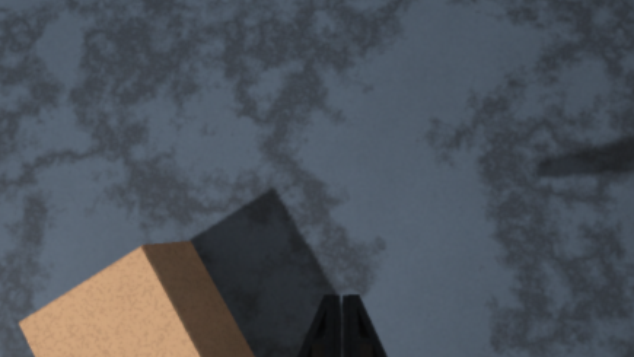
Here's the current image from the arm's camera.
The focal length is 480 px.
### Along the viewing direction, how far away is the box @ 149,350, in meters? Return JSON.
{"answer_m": 0.196}

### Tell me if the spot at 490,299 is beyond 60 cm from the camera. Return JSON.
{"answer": false}

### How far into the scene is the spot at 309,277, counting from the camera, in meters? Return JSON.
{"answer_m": 0.241}

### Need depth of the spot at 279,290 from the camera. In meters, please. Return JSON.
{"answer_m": 0.242}

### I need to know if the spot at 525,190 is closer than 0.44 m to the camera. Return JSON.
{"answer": true}

